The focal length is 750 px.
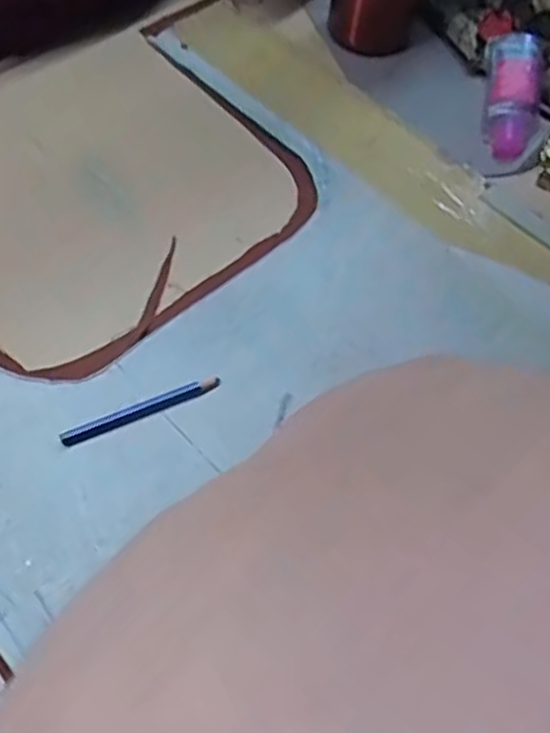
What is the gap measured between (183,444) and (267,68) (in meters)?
0.367

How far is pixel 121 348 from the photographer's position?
483 mm

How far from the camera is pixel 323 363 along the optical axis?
1.599 feet

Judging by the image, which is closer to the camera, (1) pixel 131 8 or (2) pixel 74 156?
(2) pixel 74 156

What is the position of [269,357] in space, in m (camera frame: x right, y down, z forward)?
(-0.004, -0.006, 0.486)

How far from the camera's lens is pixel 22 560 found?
1.334 ft

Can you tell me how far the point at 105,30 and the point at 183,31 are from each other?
6.9 cm

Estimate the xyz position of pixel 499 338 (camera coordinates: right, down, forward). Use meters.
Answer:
(0.148, -0.018, 0.507)

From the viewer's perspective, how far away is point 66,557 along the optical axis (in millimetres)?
409

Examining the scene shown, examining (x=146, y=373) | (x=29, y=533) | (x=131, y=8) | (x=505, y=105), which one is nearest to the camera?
(x=29, y=533)

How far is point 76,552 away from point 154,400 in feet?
0.338

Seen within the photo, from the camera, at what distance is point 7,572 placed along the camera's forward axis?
40.3 centimetres

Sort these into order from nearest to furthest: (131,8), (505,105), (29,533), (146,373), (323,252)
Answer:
1. (29,533)
2. (146,373)
3. (323,252)
4. (505,105)
5. (131,8)

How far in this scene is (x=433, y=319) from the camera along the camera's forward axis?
51.0 centimetres

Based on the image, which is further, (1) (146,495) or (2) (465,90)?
(2) (465,90)

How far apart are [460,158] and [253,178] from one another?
0.172 metres

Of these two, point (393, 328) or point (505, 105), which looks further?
point (505, 105)

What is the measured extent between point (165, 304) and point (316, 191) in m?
0.148

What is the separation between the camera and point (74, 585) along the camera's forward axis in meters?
0.401

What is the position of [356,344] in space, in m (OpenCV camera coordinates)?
(0.053, -0.014, 0.498)

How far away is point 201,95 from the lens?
1.994 feet

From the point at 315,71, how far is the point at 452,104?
12.1 cm

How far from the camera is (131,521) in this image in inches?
16.59
